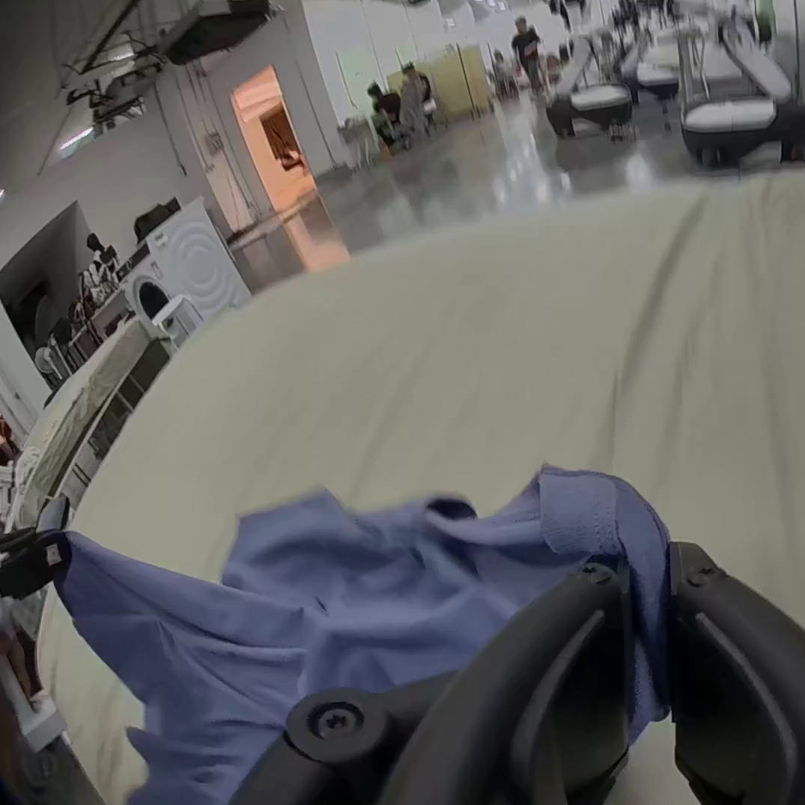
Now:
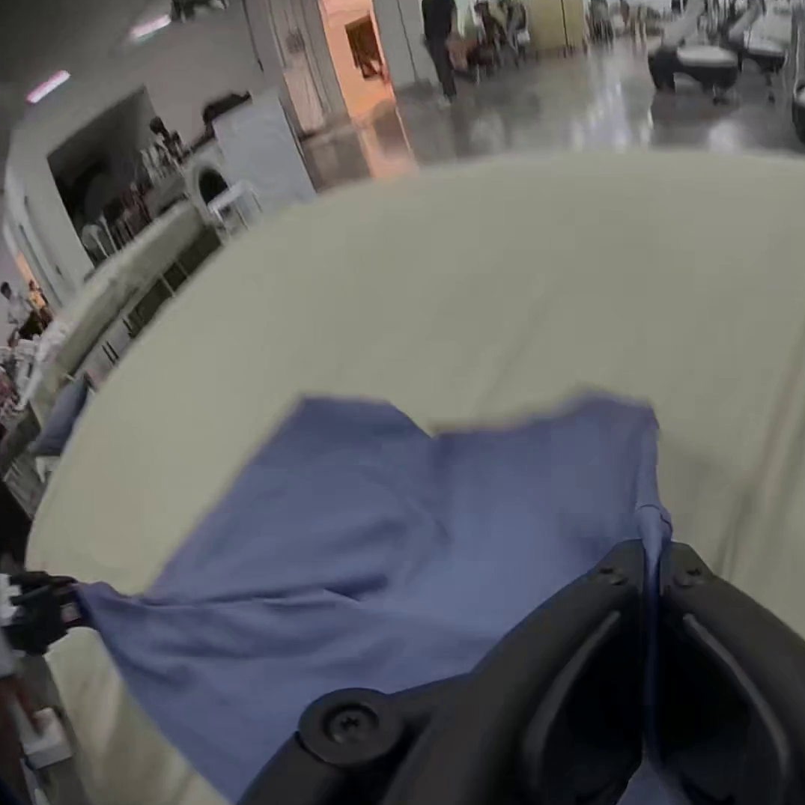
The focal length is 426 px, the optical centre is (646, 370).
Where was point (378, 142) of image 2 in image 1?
[307, 231]
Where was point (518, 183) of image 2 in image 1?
[405, 265]
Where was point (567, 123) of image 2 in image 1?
[488, 183]
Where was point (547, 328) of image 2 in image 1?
[416, 386]
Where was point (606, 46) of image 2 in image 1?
[512, 101]
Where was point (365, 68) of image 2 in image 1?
[284, 159]
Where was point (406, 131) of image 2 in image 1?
[332, 216]
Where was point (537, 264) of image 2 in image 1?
[413, 335]
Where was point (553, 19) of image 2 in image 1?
[457, 84]
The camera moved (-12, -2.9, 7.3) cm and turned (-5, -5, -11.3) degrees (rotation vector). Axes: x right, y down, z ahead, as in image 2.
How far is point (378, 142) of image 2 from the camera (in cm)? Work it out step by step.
In image 1: (307, 231)
Lens distortion: too large to triangulate
Depth by eye ≈ 328.2 cm
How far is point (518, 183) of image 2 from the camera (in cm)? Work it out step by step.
In image 1: (405, 265)
Lens distortion: too large to triangulate
Depth by eye ≈ 61.2 cm
